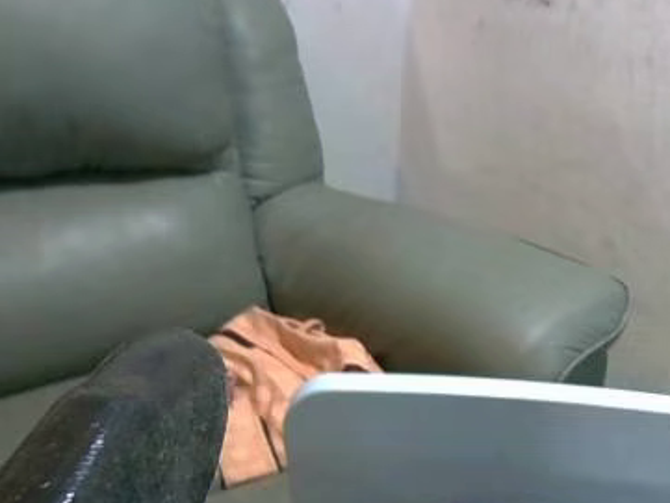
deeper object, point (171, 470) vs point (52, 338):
point (52, 338)
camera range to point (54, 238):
94.9 cm
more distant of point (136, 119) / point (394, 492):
point (136, 119)
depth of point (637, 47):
111.8 cm
